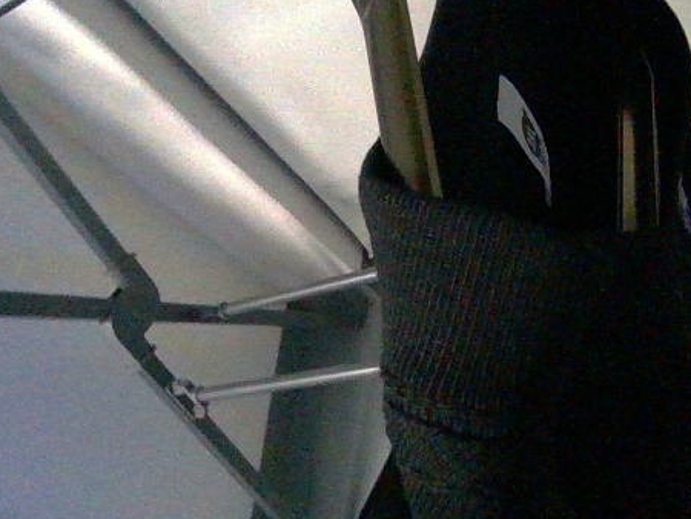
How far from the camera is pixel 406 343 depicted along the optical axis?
0.067 m

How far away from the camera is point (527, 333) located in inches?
2.48

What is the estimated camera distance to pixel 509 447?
0.065 meters

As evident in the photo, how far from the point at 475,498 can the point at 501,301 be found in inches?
0.83

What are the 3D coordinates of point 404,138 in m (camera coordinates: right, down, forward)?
(0.007, -0.015, 0.076)

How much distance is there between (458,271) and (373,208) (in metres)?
0.013

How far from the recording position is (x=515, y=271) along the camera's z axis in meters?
0.062

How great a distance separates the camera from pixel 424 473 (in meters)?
0.069

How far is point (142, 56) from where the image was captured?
1.141m

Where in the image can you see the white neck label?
(524, 128)

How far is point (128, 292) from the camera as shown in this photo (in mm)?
1075

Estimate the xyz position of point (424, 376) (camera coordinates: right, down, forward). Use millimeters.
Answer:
(9, 13, 66)

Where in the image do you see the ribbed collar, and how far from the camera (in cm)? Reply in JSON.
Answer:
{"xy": [502, 297], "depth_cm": 6.3}

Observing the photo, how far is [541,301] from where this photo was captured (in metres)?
0.063

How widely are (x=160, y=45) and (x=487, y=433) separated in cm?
125.0
